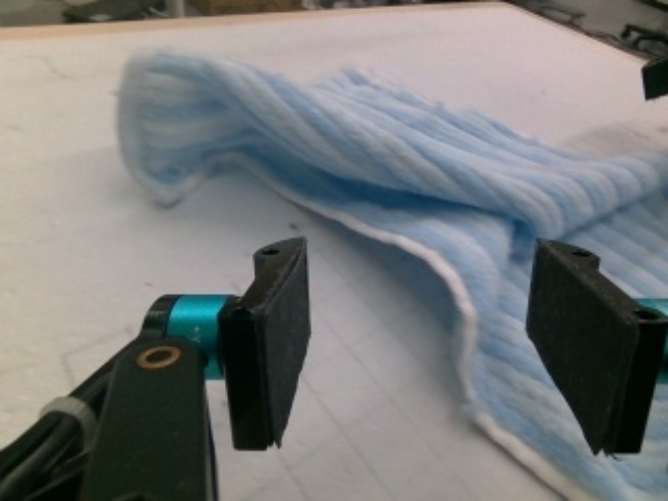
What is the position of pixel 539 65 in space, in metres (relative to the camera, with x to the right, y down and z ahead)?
(0.206, -0.185, 0.433)

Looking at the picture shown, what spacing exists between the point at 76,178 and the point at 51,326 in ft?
0.281

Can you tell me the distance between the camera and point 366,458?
0.136 m

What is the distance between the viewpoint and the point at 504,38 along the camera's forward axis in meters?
0.480

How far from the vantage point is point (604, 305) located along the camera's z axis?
71 mm

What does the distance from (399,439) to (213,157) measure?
0.508 ft

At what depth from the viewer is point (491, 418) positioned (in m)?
0.146

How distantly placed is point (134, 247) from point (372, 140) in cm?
10.5

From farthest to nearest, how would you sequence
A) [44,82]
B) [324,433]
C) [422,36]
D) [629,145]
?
[422,36]
[629,145]
[44,82]
[324,433]

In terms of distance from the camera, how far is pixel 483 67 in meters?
0.402

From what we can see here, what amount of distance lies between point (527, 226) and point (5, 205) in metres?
0.220

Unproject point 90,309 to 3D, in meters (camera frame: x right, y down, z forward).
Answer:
(-0.084, 0.021, 0.164)

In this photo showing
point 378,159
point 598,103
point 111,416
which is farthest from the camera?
point 598,103

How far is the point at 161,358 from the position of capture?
0.219ft

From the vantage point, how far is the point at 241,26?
38.8cm

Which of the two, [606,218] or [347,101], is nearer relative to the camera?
[606,218]

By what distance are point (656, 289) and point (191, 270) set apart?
207 mm

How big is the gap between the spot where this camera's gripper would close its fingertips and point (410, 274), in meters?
0.084

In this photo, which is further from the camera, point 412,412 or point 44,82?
point 44,82

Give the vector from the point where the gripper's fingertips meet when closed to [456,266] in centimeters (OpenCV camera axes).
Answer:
(2.6, 0.0, 5.7)

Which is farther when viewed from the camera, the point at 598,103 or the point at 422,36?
the point at 422,36

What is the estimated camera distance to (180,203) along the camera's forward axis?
0.693ft

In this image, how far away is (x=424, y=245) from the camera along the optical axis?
17.6 cm

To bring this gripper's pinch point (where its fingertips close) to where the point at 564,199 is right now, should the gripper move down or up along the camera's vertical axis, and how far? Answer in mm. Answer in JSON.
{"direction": "up", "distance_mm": 30}

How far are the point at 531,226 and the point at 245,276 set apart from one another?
4.88 inches

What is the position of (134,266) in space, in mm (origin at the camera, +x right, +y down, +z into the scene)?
(-76, 6, 181)

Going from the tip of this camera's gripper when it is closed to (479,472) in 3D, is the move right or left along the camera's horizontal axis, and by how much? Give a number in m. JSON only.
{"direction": "right", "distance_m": 0.024}
